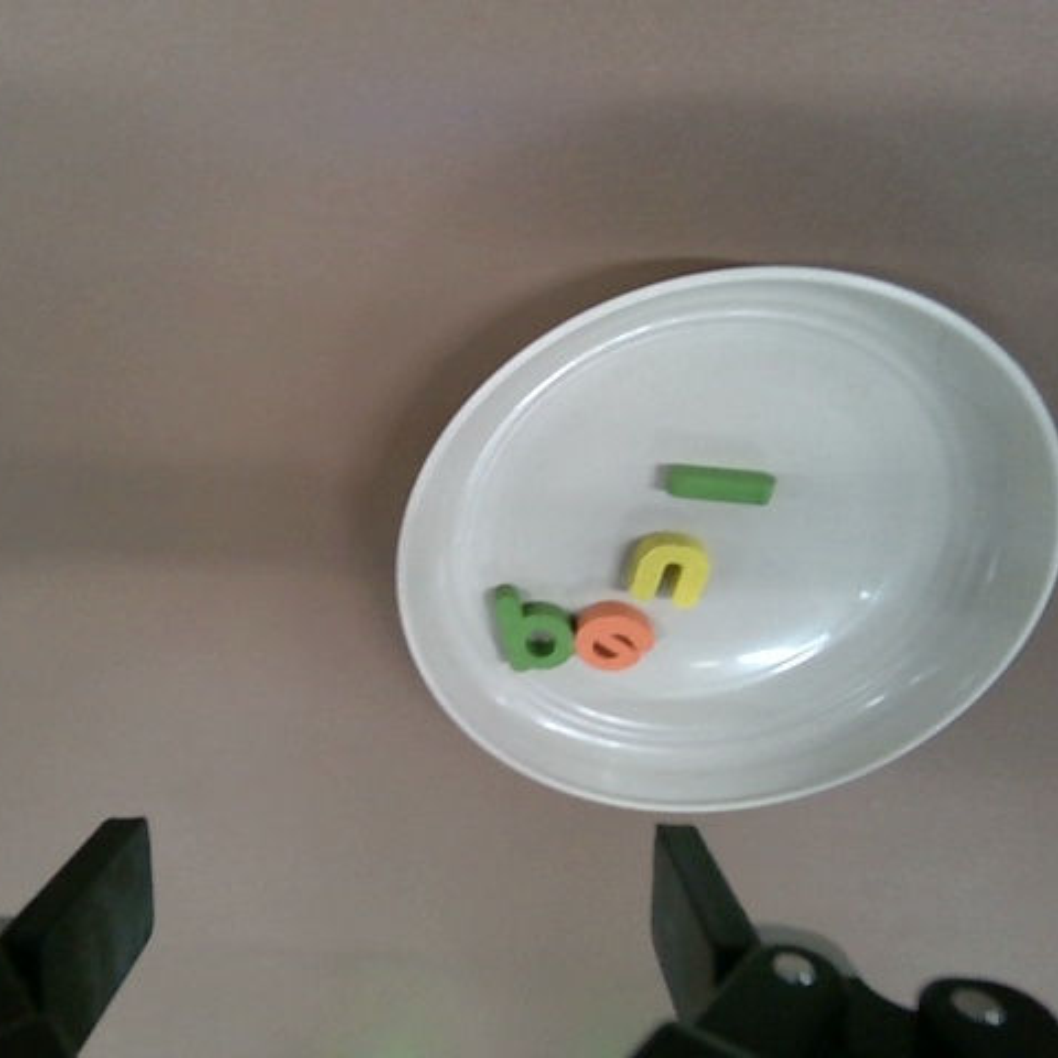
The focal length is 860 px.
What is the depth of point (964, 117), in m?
0.212
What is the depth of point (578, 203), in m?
0.227
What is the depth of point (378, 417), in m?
0.262
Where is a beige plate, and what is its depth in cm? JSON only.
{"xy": [944, 400], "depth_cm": 23.8}
